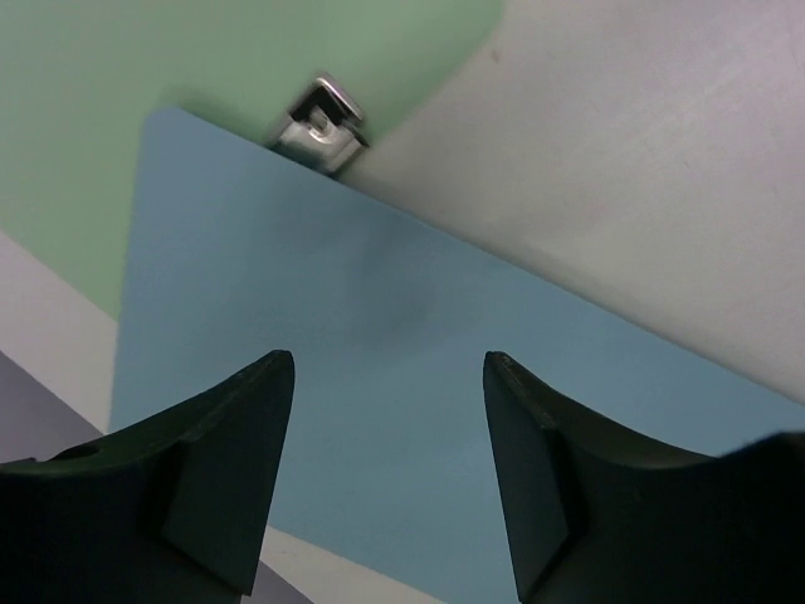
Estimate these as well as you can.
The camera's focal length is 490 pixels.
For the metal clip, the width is 28 millimeters.
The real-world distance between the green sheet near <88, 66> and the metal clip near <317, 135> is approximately 90 millimeters.
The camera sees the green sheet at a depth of 179 millimeters.
